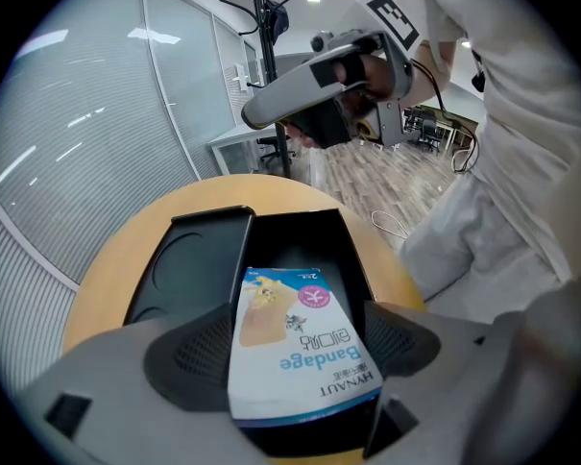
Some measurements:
1. For this image, determine the depth of the spot at 210,236. Tell me briefly.
The distance from the camera to the spot at 210,236 is 16.9 cm.
2. Please tell me the depth of the spot at 234,198 as seen from the camera. Tell me briefly.
From the lens, the spot at 234,198 is about 36.0 cm away.
3. Let me know the depth of the spot at 413,147. Tell me briefly.
The depth of the spot at 413,147 is 243.3 cm.
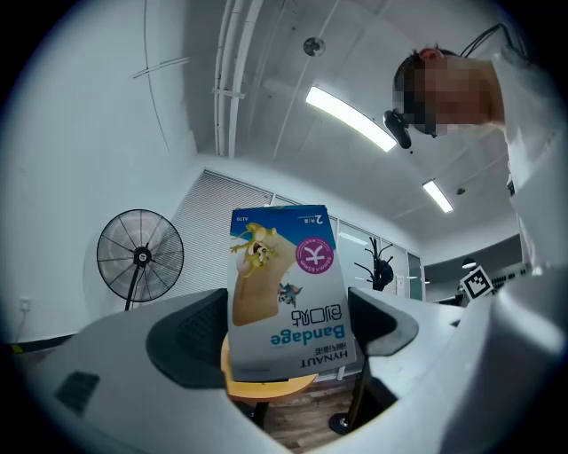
4. For this image, determine the depth of the spot at 307,124. Tell me briefly.
The distance from the camera to the spot at 307,124 is 191.6 cm.
5. Please tell me the depth of the spot at 337,144 as seen from the camera. Tell me briefly.
From the lens, the spot at 337,144 is about 209.8 cm away.
6. Let me know the depth of the spot at 260,176. Tell me briefly.
The depth of the spot at 260,176 is 191.4 cm.
